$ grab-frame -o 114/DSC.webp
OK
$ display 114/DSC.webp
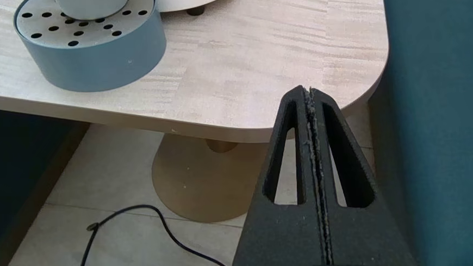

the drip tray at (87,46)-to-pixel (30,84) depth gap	0.055m
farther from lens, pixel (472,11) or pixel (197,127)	pixel (472,11)
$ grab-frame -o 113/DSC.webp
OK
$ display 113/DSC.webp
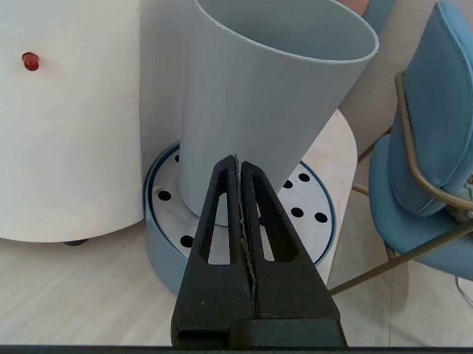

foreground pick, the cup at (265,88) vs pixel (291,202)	the cup at (265,88)
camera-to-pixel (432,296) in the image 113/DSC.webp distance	1.103m
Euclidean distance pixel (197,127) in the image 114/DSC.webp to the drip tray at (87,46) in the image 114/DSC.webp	0.105m
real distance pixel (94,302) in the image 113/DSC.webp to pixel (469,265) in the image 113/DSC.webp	0.822m
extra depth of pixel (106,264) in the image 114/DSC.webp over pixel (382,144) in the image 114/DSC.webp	0.141m
